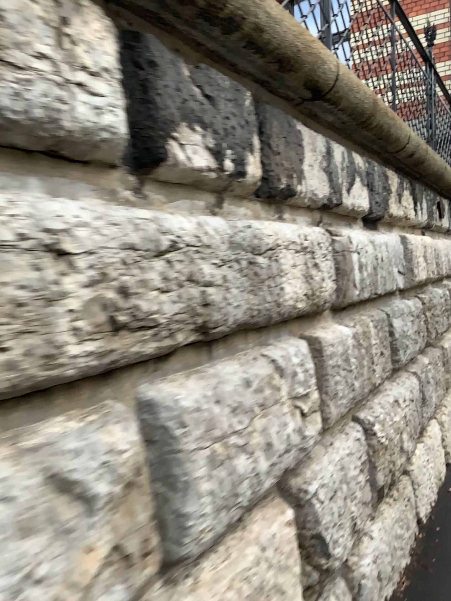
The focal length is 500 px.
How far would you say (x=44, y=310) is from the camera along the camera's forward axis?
33.1 inches

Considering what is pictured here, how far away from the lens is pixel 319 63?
1.79 m

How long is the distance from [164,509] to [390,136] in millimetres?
2365

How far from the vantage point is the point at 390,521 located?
2396 millimetres

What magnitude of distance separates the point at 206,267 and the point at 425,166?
8.90 feet

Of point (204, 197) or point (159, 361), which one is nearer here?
point (159, 361)

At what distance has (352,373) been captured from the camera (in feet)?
7.21

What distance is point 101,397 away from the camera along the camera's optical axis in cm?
102

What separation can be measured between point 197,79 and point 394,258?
1801mm

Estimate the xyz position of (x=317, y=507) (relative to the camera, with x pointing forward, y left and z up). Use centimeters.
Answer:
(172, -32, -73)

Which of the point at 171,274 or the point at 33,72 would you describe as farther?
the point at 171,274

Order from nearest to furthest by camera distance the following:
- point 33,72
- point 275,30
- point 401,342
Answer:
point 33,72, point 275,30, point 401,342

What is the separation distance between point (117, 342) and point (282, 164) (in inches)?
42.3

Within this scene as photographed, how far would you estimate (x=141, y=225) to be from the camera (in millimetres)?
1075

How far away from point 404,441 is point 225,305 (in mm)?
1899

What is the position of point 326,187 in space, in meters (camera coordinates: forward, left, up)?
(2.16, -0.44, 0.46)

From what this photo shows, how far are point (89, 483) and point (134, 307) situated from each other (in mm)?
347

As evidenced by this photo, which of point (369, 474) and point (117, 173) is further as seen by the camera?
point (369, 474)

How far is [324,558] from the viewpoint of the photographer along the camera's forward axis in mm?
1751

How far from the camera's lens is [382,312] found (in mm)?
2680

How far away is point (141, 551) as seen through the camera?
955mm

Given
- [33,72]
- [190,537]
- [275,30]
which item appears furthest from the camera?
[275,30]

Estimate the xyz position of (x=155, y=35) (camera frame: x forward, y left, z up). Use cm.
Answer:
(125, 17, 65)
